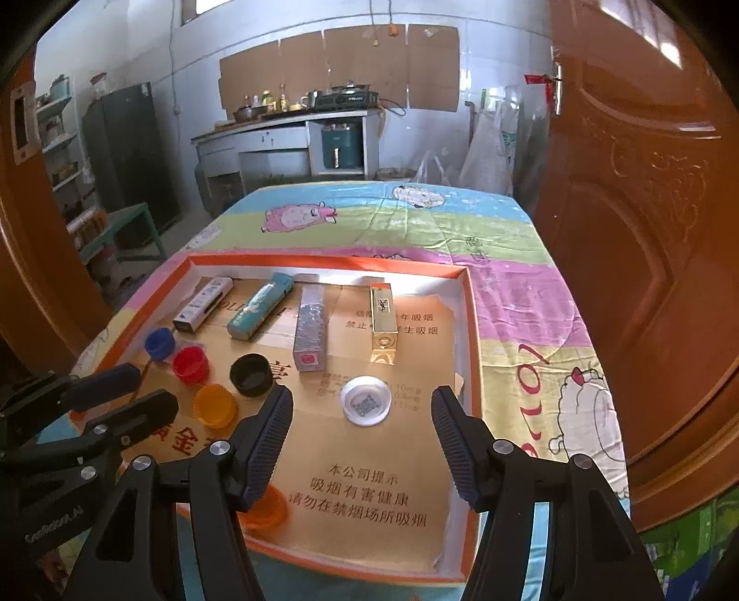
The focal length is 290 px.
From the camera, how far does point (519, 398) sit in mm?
176

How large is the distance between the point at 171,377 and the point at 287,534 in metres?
0.153

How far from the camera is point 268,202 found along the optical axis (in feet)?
1.563

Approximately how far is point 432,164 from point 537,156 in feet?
1.978

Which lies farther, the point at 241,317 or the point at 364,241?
the point at 364,241

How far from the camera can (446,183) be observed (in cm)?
112.6

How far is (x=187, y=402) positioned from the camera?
17.7cm

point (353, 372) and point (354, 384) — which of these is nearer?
point (354, 384)

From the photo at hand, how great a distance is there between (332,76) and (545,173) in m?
1.596

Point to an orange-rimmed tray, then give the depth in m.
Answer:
(469,296), 0.211 m

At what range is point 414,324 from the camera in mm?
227

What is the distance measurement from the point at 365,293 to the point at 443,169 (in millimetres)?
1112

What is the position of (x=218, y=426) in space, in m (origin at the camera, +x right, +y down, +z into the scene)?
(-0.096, 0.072, 0.161)

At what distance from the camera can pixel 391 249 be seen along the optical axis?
319 mm

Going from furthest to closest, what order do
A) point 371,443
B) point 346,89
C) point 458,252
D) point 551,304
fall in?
point 346,89, point 458,252, point 551,304, point 371,443

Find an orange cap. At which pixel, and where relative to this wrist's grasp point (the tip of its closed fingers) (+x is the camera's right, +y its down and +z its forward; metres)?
[263, 511], offset (-0.055, 0.068, -0.008)

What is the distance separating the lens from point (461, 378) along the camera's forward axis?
0.184 m

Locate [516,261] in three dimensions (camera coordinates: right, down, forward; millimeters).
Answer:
(180, -66, 301)

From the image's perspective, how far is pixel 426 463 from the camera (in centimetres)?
14.9
